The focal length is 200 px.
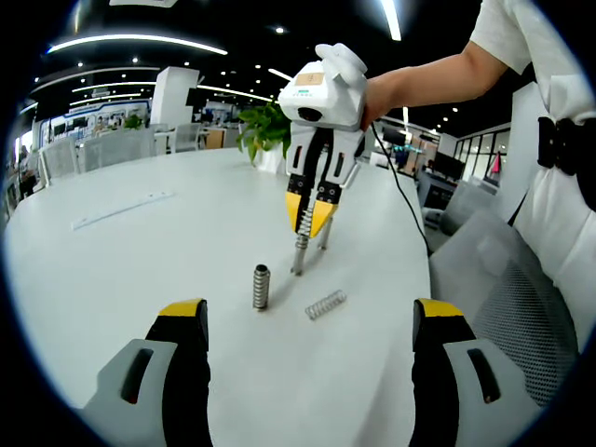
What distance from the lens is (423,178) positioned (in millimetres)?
2668

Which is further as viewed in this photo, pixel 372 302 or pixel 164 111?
pixel 164 111

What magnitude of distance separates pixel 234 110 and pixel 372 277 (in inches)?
273.75

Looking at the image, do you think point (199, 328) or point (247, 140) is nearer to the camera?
point (199, 328)

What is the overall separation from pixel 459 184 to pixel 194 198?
1.816 meters

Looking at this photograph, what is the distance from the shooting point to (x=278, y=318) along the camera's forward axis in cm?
18.9

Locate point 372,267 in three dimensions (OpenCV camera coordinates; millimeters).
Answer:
(107, 80, 301)

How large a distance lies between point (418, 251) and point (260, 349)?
14.50 inches

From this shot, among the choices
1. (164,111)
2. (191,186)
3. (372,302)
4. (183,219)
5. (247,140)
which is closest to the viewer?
(372,302)

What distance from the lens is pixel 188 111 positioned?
4.331 meters

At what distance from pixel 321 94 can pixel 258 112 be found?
672 millimetres

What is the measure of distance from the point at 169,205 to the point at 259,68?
5.899 m

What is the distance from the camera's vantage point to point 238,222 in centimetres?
35.6

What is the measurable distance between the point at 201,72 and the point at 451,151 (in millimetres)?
8257

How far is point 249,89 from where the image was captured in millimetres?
5445

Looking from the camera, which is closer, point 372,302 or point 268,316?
point 268,316

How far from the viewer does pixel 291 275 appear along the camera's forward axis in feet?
0.841

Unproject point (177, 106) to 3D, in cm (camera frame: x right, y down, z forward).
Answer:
(-361.6, -312.8, 399.5)

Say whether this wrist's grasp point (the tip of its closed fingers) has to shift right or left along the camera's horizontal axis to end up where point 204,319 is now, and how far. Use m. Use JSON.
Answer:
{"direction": "left", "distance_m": 0.058}

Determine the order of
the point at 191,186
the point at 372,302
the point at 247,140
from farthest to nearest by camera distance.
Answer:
the point at 247,140 → the point at 191,186 → the point at 372,302

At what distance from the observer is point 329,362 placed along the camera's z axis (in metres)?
0.148

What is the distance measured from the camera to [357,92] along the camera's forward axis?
0.489 ft

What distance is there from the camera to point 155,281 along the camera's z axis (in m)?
0.181

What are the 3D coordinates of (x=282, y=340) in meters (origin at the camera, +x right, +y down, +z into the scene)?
(-0.023, 0.119, 0.165)

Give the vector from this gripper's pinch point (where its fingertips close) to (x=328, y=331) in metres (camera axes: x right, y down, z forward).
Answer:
(0.020, 0.061, 0.068)

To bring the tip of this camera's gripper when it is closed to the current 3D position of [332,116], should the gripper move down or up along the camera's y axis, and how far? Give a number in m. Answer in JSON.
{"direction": "up", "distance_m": 0.150}

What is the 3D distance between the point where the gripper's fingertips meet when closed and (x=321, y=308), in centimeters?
10.3
